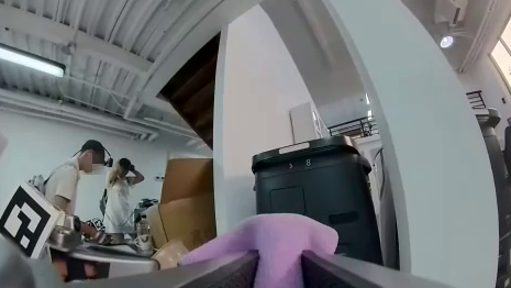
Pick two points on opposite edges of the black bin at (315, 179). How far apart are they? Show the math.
True span ≈ 49.8 cm
Edges: (257, 212), (370, 198)
Span in pixels = √((370 - 257)² + (212 - 198)²) = 114 px
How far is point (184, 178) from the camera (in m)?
0.810
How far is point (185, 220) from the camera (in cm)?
83.0
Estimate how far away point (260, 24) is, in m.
1.763
